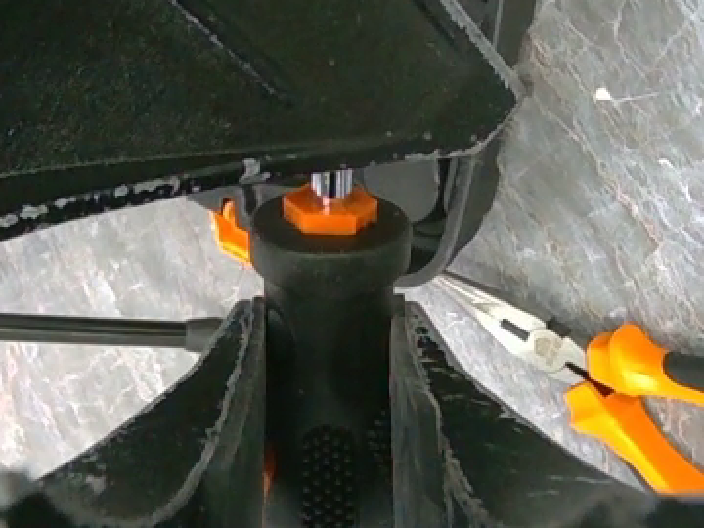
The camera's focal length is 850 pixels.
* **the spot at [237, 42] camera distance:** 99mm
* **distance camera to the spot at [14, 227]:** 94mm
* **distance from camera to the spot at [444, 88]:** 117mm
